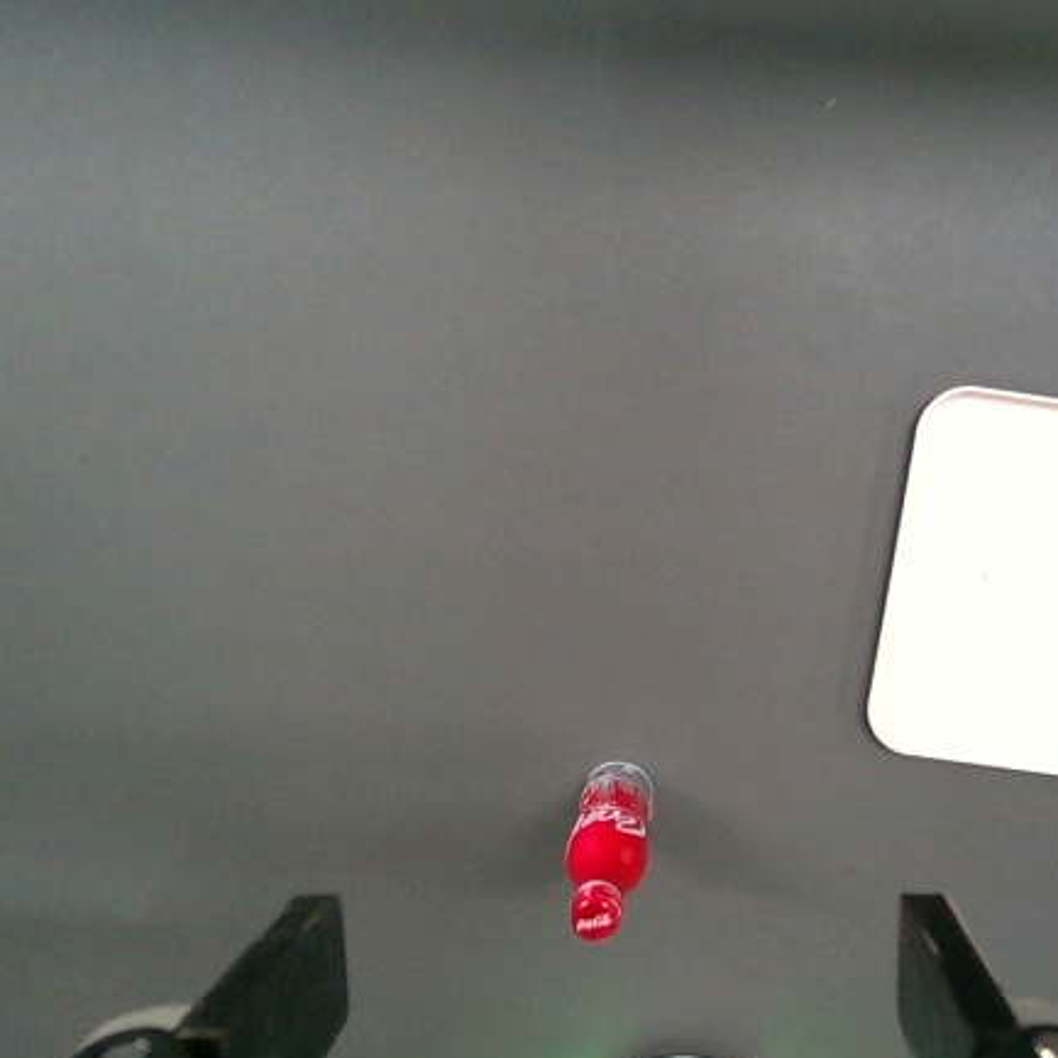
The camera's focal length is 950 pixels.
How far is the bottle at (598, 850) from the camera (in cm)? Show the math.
Real size ≈ 5.0 cm
Endpoints: (566, 847), (647, 855)
Apparent size = √((647 - 566)² + (855 - 847)²) = 81 px
Distance from the camera = focal length × real size / apparent size = 950 × 5.0 / 81 = 58.6 cm
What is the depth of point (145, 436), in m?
0.661
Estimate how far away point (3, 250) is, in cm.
64.0
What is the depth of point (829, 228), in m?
0.630
